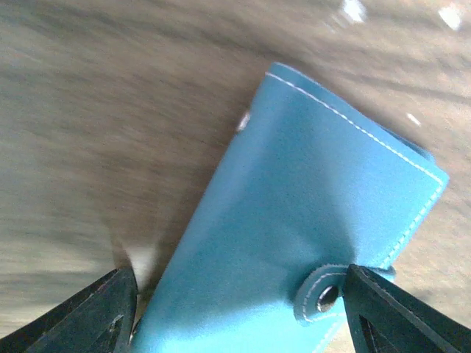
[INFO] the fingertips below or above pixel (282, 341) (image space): Above.
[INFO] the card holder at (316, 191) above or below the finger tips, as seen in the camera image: Above.
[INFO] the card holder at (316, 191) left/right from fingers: 0.022 metres to the right.
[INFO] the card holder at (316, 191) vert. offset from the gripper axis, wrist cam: 0.033 metres up.
